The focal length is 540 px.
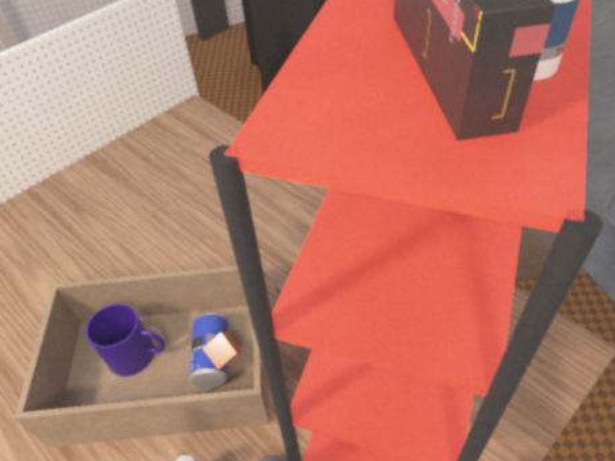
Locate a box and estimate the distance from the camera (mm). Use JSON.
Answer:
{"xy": [470, 27], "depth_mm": 304}

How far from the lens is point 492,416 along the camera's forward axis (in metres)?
0.47

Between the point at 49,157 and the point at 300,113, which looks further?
the point at 49,157

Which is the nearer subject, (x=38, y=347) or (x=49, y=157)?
(x=38, y=347)

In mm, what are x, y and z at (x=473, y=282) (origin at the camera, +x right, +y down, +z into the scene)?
(167, 53, 537)

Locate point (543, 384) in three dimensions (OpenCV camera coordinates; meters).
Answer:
(0.414, 0.270, 0.923)

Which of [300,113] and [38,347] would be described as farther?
[38,347]

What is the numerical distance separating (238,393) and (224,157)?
1.826 feet

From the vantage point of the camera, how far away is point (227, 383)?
0.96 meters

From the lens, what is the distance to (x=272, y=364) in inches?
21.47

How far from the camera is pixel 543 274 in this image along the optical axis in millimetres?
329

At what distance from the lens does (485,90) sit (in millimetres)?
323

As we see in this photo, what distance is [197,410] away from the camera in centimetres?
84.1

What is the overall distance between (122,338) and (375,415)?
0.57 meters

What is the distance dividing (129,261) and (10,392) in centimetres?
34.3

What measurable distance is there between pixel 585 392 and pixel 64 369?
92.9 cm

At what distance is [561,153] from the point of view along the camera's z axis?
1.101ft

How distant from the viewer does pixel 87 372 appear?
992 mm
